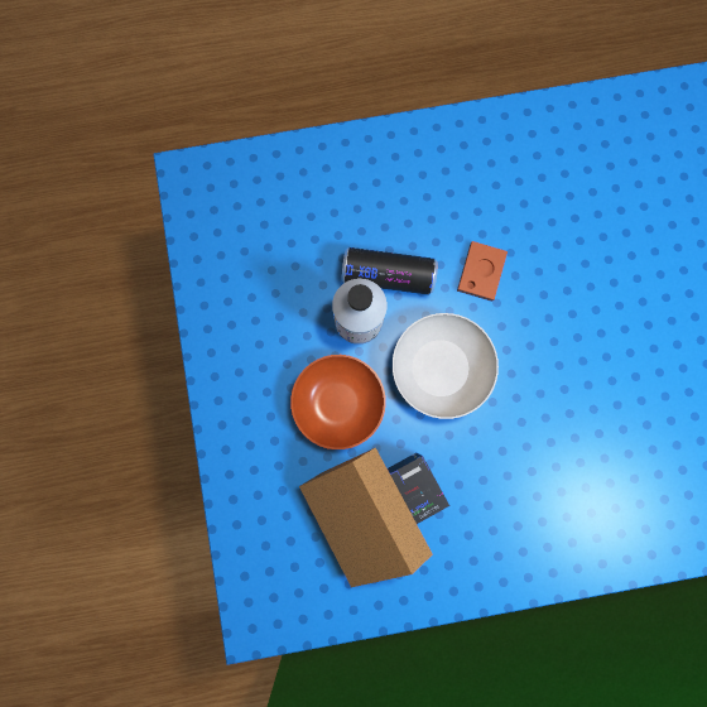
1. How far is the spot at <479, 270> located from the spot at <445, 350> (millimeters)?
about 130 millimeters
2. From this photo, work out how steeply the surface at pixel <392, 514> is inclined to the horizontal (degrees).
about 44°
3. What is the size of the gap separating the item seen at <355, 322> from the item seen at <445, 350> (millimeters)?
about 31 millimeters
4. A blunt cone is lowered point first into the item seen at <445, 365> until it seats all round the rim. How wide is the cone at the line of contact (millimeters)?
about 144 millimeters
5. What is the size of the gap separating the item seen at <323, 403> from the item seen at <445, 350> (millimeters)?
about 18 millimeters
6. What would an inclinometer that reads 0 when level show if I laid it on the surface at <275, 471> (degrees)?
about 0°
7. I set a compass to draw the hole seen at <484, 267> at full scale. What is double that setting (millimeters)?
about 28 millimeters
